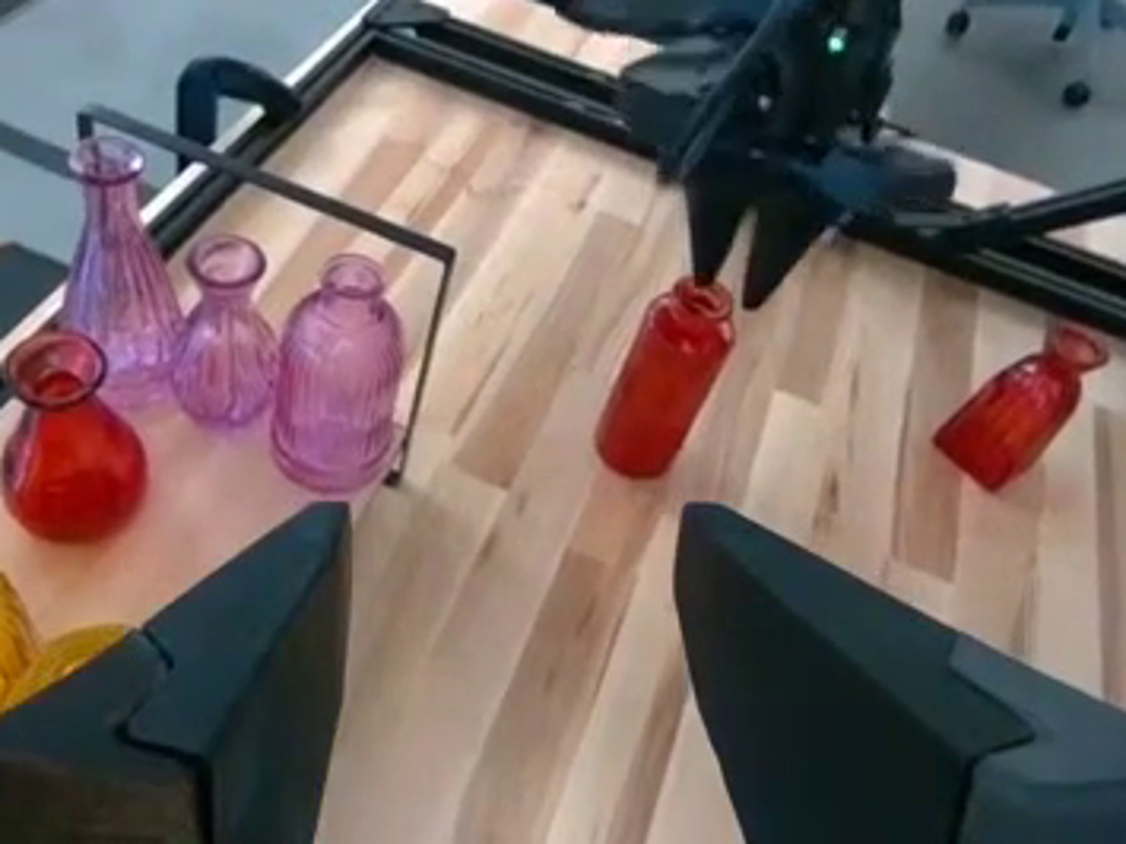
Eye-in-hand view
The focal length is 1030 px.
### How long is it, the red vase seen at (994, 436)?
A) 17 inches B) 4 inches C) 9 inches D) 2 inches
B) 4 inches

